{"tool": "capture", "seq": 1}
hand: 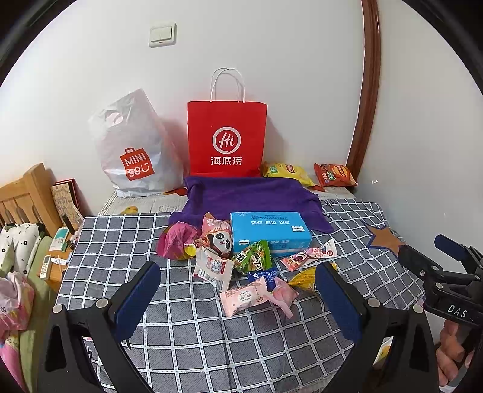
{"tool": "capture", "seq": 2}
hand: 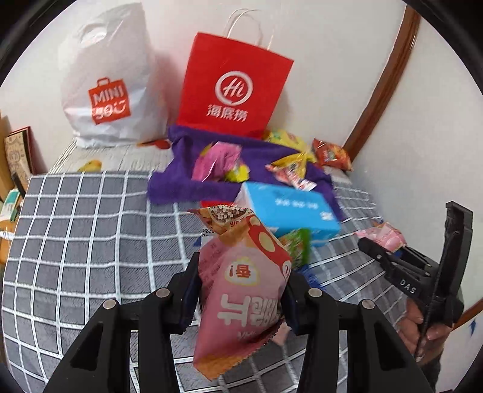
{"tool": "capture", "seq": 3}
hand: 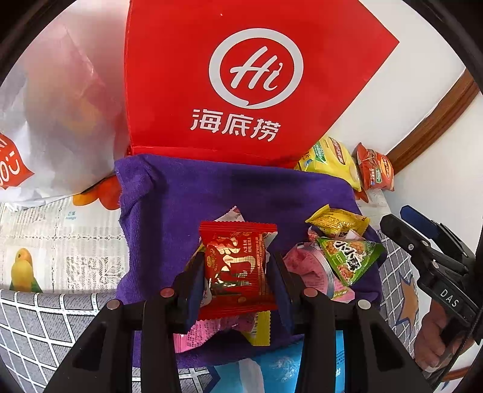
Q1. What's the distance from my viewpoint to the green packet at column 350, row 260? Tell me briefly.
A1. Around 17.3 cm.

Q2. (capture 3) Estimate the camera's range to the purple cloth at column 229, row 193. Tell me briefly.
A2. The camera is 23.1 cm from the purple cloth at column 229, row 193.

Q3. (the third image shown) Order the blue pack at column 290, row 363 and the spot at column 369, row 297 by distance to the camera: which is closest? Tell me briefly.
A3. It looks like the blue pack at column 290, row 363 is nearer.

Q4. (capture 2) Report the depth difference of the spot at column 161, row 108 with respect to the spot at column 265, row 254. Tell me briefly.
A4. Approximately 26.0 cm.

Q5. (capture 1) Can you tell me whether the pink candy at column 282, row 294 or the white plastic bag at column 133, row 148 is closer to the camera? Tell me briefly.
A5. It looks like the pink candy is nearer.

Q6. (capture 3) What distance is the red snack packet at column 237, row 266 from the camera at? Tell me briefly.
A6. Estimated at 10.8 cm.

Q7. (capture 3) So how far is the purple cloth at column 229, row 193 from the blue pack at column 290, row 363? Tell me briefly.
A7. About 19.9 cm.

